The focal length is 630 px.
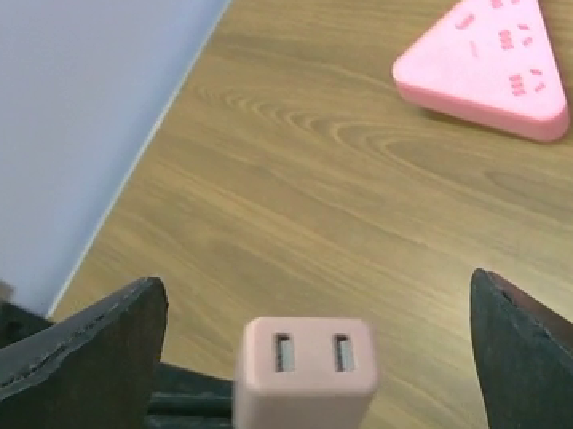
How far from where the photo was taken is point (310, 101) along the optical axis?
1.948 feet

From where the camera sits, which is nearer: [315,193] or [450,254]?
[450,254]

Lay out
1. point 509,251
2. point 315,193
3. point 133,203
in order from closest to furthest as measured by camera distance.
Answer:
point 509,251
point 315,193
point 133,203

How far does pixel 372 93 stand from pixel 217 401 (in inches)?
15.14

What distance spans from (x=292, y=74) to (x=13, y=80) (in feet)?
0.973

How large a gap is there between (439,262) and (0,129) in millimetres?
492

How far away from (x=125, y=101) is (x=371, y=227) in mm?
396

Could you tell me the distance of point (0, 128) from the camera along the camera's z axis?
688 mm

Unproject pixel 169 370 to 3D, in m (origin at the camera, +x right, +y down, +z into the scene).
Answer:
(-0.041, 0.055, 0.226)

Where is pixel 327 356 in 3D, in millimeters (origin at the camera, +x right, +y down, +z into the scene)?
(13, 42, 188)

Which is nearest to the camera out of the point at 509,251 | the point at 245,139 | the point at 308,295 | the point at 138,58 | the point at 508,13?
the point at 509,251

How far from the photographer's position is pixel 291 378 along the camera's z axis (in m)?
0.184

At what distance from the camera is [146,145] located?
29.04 inches

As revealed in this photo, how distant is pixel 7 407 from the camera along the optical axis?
8.4 centimetres

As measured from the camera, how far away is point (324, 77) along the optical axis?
1.953ft

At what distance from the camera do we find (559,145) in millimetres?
426

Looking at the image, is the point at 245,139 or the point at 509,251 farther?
the point at 245,139

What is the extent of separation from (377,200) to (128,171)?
0.379 metres

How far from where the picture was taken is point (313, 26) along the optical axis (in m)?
0.633

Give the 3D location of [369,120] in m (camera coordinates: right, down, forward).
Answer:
(0.072, -0.082, 0.541)

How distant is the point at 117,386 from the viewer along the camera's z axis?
12.2 centimetres

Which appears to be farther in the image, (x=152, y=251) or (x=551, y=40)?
(x=152, y=251)

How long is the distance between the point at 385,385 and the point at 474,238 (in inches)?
4.78
